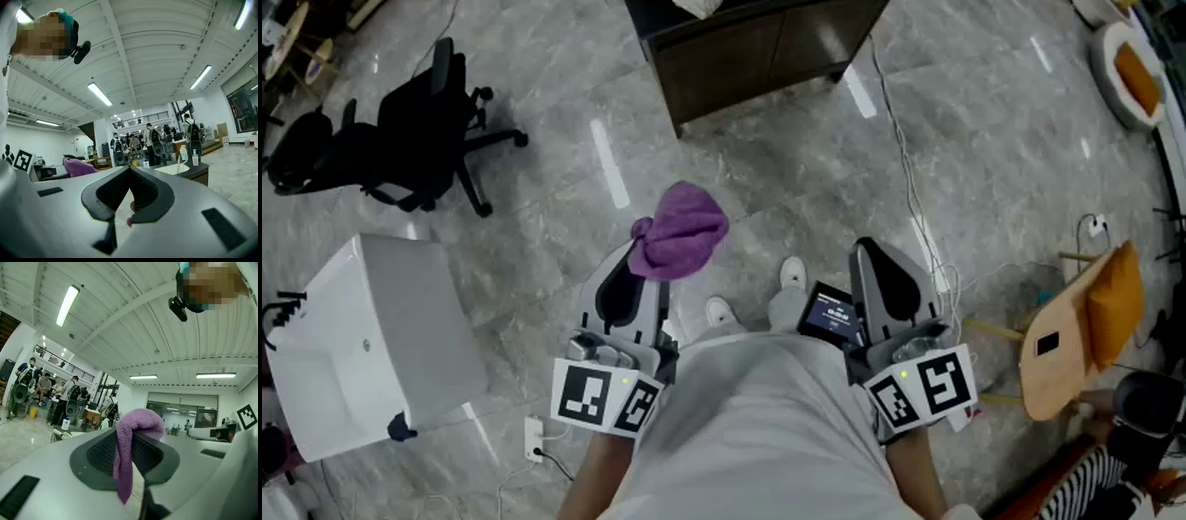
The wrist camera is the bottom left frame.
Could you work out the distance between the point at [133, 368] and the purple cloth at [126, 451]?
(A) 108 feet
(B) 24 feet
(C) 11 feet
(D) 51 feet
(C)
Which of the point at [186, 361] and the purple cloth at [126, 451] is at the greater distance from the camera?
(A) the purple cloth at [126, 451]
(B) the point at [186, 361]
(B)
Estimate, in the real 3D scene, the distance from the point at [57, 331] to the point at [156, 384].
(A) 16 feet
(B) 8 feet
(C) 4 feet
(A)
Estimate the camera's range to the point at [57, 331].
(A) 18 feet
(B) 10 feet
(C) 3 feet
(D) 6 feet
(D)
I need to know: is the point at [129, 316] nearer the camera than the point at [171, 414] is?
(A) No
(B) Yes
(B)
Depth to the point at [156, 384], please.
(A) 30 feet
(B) 14 feet
(B)
the depth at the point at [133, 368]?
(A) 11 feet
(B) 5 feet
(C) 3 feet
(A)
